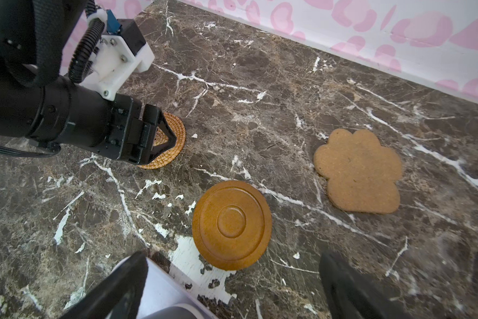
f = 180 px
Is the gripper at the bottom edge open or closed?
The gripper at the bottom edge is open.
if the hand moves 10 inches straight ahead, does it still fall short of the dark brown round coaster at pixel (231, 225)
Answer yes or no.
no
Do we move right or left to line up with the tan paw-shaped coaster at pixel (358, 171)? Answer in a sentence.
Measured against the claw, the tan paw-shaped coaster at pixel (358, 171) lies right.
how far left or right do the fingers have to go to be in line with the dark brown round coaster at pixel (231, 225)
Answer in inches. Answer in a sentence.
The TCP must translate sideways to align with the dark brown round coaster at pixel (231, 225), by 0.1 inches right.
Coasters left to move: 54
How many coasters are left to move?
54 coasters
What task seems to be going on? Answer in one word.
Picking
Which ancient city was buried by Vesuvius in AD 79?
Pompeii
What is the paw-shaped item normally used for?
It looks like a coaster, which is normally put under a cup to protect the table.
